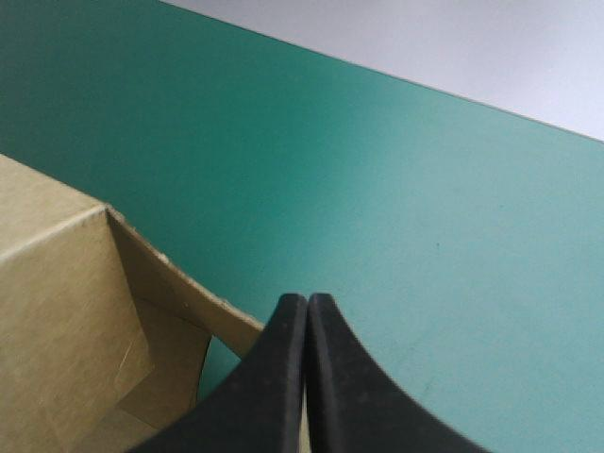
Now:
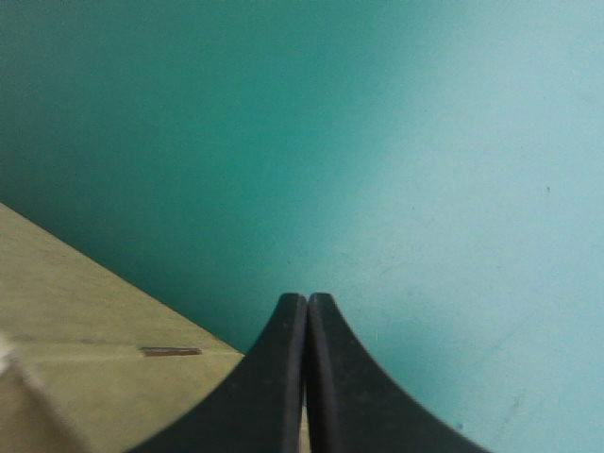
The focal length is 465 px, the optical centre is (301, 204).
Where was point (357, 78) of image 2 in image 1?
[310, 172]
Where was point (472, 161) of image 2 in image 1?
[389, 226]
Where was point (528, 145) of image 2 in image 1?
[424, 217]
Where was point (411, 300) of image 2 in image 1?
[352, 319]
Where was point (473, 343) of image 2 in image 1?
[396, 347]
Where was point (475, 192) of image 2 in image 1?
[392, 246]
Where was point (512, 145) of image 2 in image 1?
[414, 217]
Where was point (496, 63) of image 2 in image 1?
[401, 167]
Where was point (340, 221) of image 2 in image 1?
[300, 266]
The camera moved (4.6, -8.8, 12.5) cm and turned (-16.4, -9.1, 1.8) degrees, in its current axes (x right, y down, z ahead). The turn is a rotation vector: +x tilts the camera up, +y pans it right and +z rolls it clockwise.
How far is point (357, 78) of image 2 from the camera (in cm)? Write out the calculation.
Match in image 1: (310, 172)
Lens distortion: small
With the camera's turn undone = (310, 172) rotated by (16.4, 9.1, -1.8) degrees = (385, 28)
Shift in y = 28 - 78 = -50 px
Pixels from centre = 28 - 204 = -176 px
Depth = (focal length * move down - pixels from centre * move ahead) / shift = (465 * (-8.8) - (-176) * 12.5) / (-50) = (-4092 - (-2200)) / (-50) = -1892 / (-50) = 37.8 cm
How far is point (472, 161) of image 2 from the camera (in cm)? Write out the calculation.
Match in image 1: (389, 226)
Lens distortion: small
With the camera's turn undone = (389, 226) rotated by (16.4, 9.1, -1.8) degrees = (471, 84)
Shift in y = 84 - 161 = -77 px
Pixels from centre = 84 - 204 = -120 px
Depth = (focal length * move down - pixels from centre * move ahead) / shift = (465 * (-8.8) - (-120) * 12.5) / (-77) = (-4092 - (-1500)) / (-77) = -2592 / (-77) = 33.7 cm
